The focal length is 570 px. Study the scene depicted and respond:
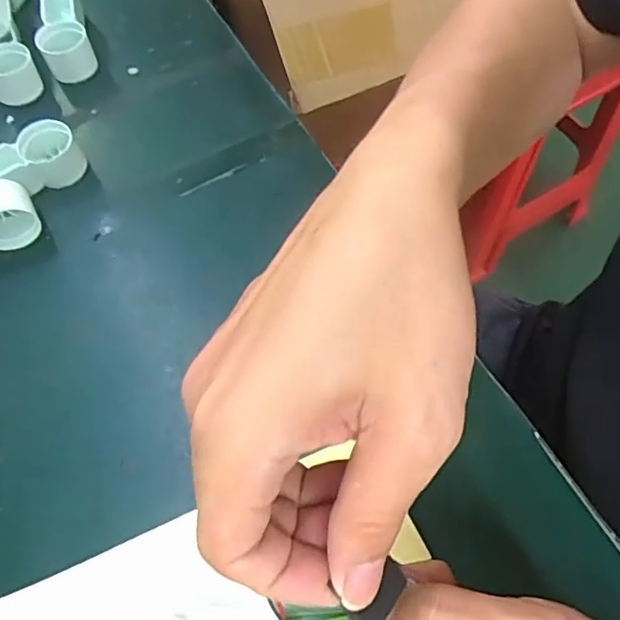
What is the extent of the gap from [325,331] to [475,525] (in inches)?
9.53

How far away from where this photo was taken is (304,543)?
0.19m

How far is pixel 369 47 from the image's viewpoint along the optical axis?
493 mm

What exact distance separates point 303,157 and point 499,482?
273mm

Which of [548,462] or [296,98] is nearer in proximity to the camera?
[548,462]

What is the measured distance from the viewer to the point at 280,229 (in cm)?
41.7

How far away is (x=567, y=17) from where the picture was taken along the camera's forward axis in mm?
288

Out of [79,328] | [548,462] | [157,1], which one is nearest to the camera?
[548,462]

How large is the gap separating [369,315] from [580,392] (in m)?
0.25

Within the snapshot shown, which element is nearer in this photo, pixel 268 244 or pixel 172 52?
pixel 268 244

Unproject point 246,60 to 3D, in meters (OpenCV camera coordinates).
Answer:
(-0.057, -0.222, 0.508)

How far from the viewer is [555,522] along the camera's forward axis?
1.077 feet

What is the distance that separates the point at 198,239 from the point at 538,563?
0.30 m

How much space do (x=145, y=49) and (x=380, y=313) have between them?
0.46m

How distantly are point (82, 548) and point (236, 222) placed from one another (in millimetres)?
232

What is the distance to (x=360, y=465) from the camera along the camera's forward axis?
16.6 centimetres

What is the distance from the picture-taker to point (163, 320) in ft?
1.29

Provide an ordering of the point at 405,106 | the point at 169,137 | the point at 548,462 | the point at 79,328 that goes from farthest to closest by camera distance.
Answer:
the point at 169,137 > the point at 79,328 > the point at 548,462 > the point at 405,106

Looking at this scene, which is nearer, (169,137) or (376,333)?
(376,333)

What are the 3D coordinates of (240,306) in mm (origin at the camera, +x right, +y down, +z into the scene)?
(-21, -1, 171)

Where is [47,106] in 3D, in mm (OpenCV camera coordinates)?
(-226, -176, 493)

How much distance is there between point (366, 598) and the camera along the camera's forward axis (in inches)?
6.98

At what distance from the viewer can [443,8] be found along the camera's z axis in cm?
71.7
